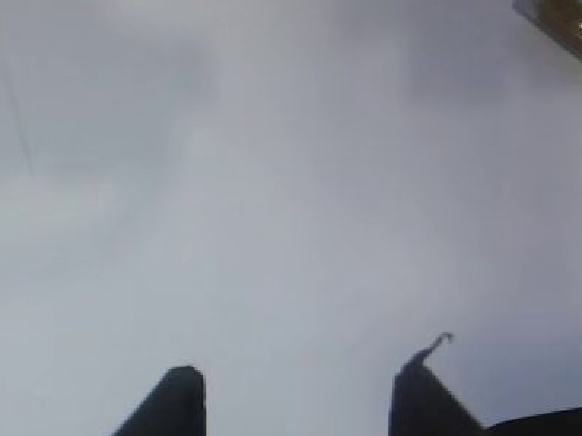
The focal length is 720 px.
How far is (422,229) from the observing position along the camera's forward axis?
0.874 ft

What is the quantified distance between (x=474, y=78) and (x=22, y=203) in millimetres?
164

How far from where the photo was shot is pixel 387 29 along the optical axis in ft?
0.818

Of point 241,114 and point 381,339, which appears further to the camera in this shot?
point 381,339

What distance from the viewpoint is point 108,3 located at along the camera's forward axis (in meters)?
0.235

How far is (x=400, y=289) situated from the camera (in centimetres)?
27.0

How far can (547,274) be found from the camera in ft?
0.909

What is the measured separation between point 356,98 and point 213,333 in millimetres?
100

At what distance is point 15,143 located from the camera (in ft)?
0.790

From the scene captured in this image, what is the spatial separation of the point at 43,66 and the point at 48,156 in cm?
3.0

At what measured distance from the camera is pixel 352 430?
280 millimetres

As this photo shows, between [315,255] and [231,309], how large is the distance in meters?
0.037

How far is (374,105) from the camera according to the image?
25.4 centimetres

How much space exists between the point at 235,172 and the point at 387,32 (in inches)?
2.82

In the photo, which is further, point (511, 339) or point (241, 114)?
point (511, 339)

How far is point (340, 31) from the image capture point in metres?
0.247

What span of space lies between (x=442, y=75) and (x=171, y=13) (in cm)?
9.6

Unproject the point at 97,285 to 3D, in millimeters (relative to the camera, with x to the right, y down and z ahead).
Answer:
(-69, 24, 255)

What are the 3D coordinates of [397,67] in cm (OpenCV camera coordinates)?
(3.7, -5.3, 25.3)

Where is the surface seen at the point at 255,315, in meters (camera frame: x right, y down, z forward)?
(-0.013, 0.036, 0.265)

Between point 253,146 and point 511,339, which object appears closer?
point 253,146
